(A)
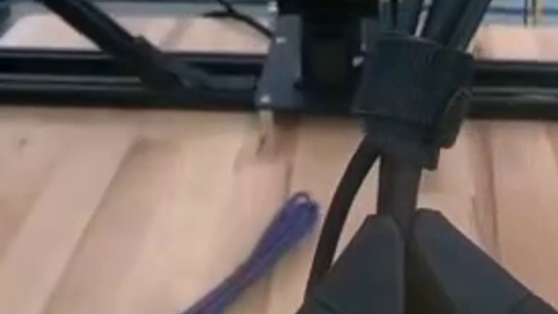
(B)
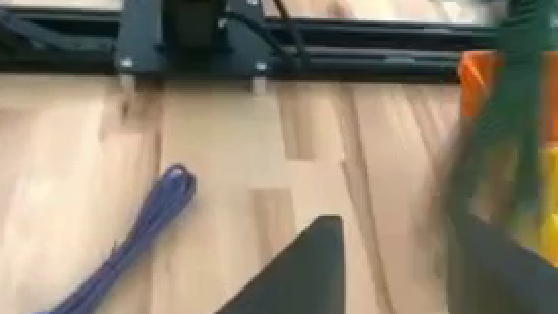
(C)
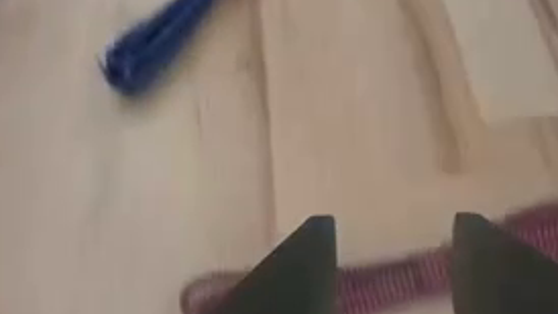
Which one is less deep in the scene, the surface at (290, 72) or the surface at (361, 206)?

The surface at (361, 206)

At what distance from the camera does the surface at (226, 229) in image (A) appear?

470 mm

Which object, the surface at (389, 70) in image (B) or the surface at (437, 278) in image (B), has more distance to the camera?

The surface at (389, 70) in image (B)

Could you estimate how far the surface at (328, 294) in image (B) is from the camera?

76 mm

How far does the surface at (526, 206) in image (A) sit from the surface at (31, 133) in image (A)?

407 mm

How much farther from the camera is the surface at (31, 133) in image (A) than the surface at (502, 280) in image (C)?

498 mm

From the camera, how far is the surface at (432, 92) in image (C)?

296 mm

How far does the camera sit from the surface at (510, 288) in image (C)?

77 mm

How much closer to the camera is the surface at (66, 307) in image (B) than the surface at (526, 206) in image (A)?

90 mm

